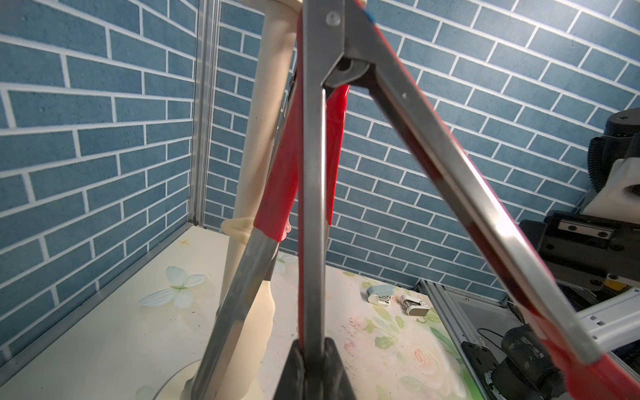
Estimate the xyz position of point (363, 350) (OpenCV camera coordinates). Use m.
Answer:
(0.098, 0.249, 0.437)

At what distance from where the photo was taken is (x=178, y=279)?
1.477 feet

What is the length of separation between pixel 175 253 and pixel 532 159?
911 millimetres

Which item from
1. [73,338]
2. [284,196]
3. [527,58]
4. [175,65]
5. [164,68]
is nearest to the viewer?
[284,196]

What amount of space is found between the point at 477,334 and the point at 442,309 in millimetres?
90

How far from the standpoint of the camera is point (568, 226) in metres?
0.227

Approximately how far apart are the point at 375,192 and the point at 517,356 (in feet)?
1.388

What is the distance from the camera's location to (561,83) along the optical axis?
0.511 m

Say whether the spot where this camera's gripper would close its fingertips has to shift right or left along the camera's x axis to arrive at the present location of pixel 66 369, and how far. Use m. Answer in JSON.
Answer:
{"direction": "left", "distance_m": 0.316}

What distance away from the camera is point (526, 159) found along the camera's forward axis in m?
0.579

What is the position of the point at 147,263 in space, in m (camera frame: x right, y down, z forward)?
(-0.350, 0.096, 0.473)

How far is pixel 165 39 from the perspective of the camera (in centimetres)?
40.0

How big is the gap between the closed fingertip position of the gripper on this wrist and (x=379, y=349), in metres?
0.434

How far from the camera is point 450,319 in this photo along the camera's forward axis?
0.602 meters

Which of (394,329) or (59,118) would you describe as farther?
(394,329)

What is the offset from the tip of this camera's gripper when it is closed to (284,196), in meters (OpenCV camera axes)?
(-0.016, -0.059, 0.029)

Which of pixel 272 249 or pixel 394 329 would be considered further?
pixel 394 329

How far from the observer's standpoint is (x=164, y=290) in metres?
0.422

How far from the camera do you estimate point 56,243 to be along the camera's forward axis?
0.310m

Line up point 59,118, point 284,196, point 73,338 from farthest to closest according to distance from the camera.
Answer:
1. point 73,338
2. point 59,118
3. point 284,196

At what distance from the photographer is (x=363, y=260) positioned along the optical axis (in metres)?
0.729

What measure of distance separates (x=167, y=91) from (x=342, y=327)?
569 millimetres

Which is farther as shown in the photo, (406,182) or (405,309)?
(406,182)

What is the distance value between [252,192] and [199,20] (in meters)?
0.527

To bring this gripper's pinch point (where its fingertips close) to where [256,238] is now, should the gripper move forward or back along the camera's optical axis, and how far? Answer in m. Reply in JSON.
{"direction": "forward", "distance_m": 0.034}

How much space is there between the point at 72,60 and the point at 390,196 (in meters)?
0.644

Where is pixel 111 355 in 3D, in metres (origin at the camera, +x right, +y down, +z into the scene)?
(-0.283, 0.184, 0.312)
